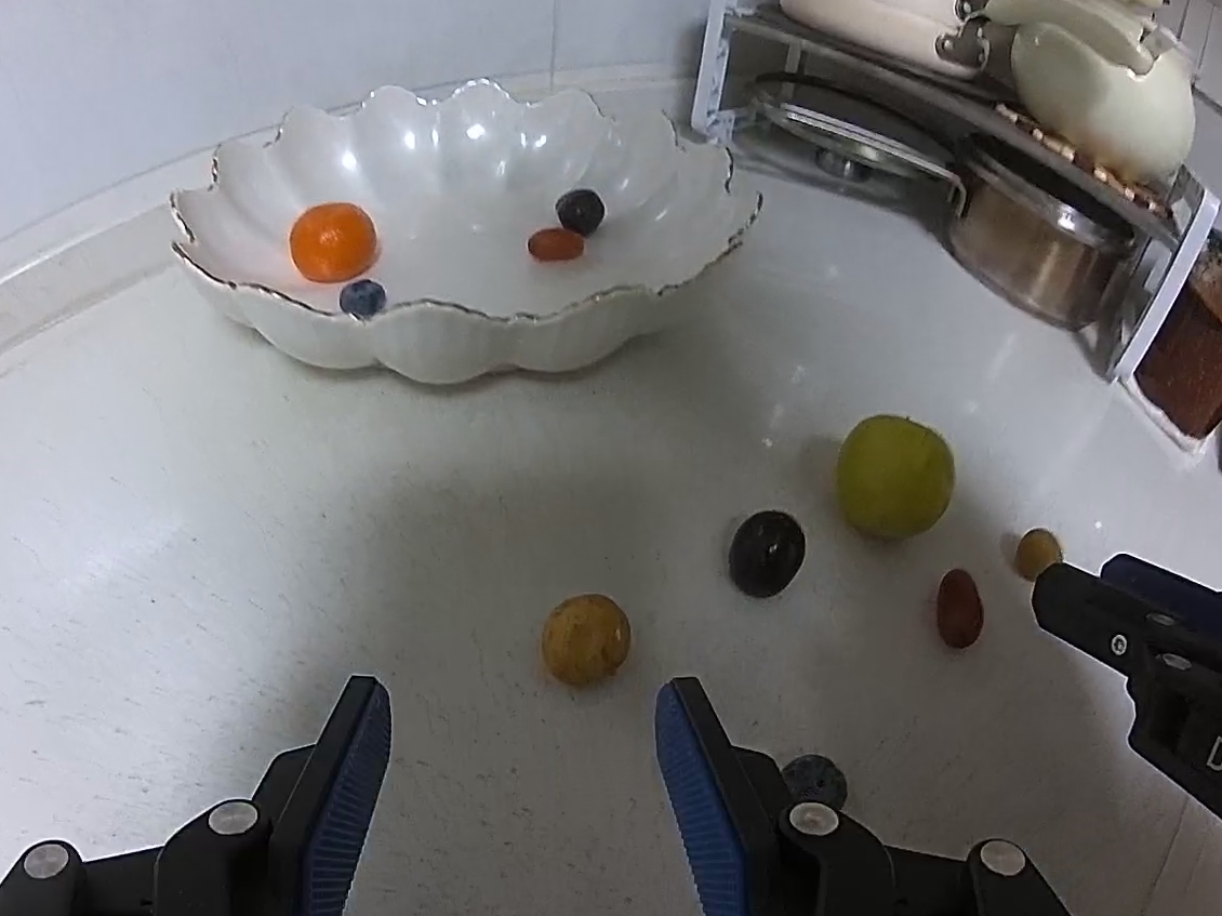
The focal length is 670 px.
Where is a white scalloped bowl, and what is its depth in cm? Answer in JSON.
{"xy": [466, 342], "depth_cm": 22.1}
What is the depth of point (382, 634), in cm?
21.2
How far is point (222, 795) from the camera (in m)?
0.175
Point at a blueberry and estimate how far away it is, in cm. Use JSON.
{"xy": [814, 777], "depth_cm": 17.1}
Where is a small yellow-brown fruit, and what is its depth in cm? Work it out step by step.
Location: (585, 639)
Opposite edges: (585, 594), (585, 687)
Span in pixels = 687 − 594 = 93 px
Actual span ≈ 2.8 cm
Depth = focal length × actual span / span in pixels = 670 × 2.8 / 93 = 20.2 cm
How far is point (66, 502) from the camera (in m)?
0.241
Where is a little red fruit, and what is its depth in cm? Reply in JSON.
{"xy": [555, 244], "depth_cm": 32.8}
